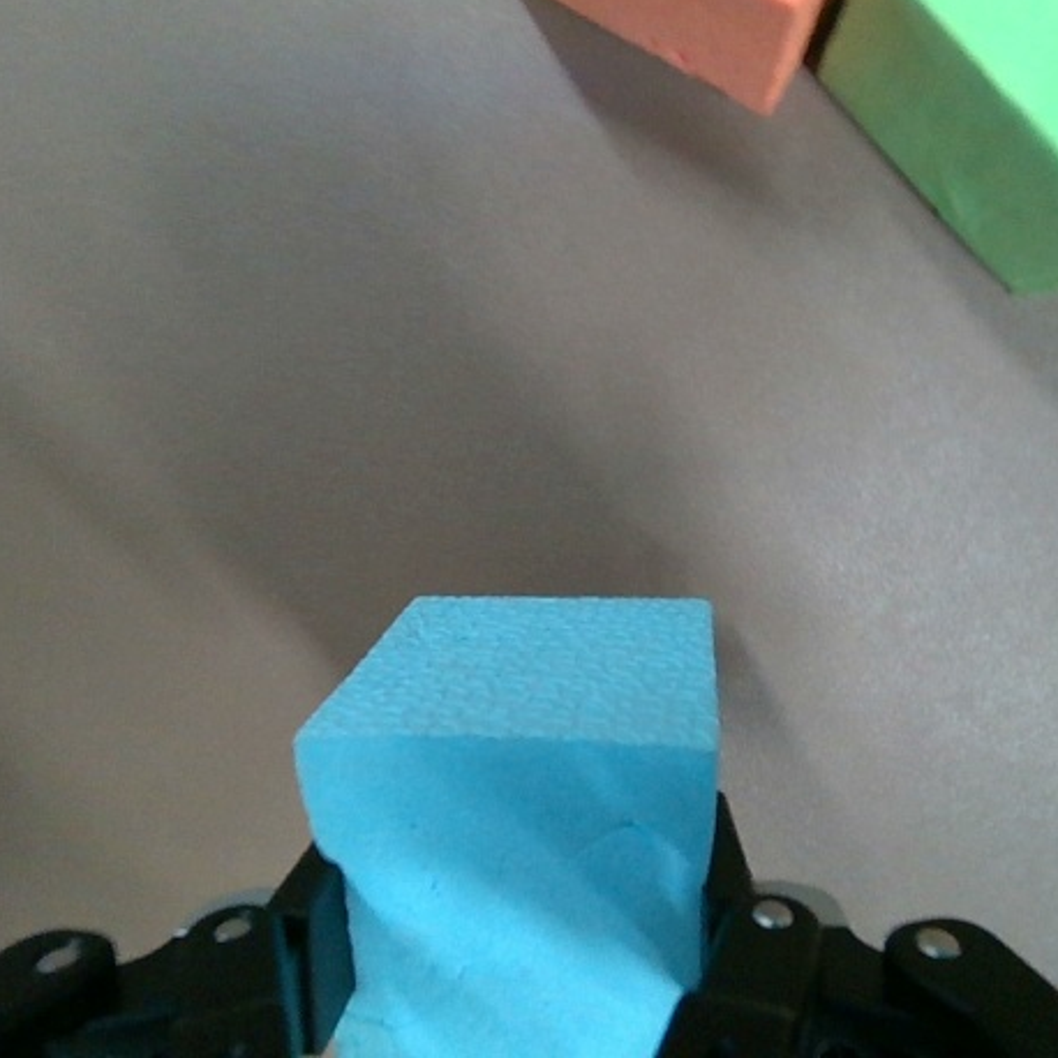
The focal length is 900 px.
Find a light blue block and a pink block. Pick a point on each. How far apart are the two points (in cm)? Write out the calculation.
Light blue block: at (507, 770), depth ≈ 11.9 cm
Pink block: at (728, 17), depth ≈ 13.9 cm
Gap in the image plane ≈ 11.6 cm
Depth gap = 13.9 - 11.9 = 2.0 cm
Total distance = √(gap in the image plane² + depth gap²) = √(11.6² + 2.0²) = 11.8 cm
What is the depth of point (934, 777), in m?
0.194
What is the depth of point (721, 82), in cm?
17.0
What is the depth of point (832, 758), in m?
0.196
